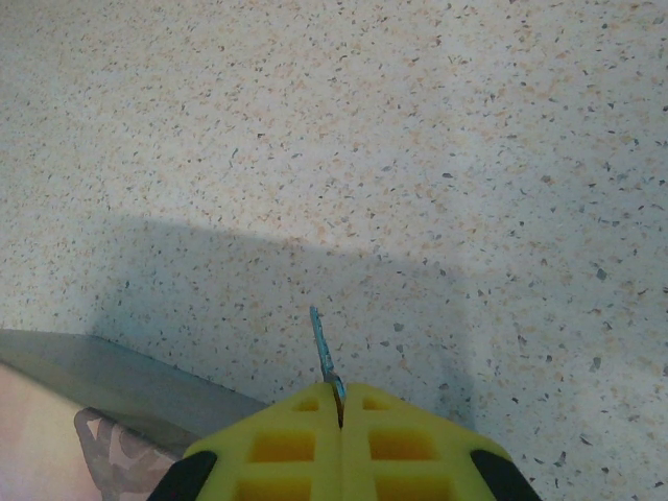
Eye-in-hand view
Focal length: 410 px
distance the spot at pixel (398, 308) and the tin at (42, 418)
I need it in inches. 5.2 inches
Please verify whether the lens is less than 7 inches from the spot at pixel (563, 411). yes
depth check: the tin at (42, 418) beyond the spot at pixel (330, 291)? no
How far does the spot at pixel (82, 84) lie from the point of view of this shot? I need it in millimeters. 323 millimeters
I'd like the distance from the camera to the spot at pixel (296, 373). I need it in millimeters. 187 millimeters
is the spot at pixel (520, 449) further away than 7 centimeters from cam yes
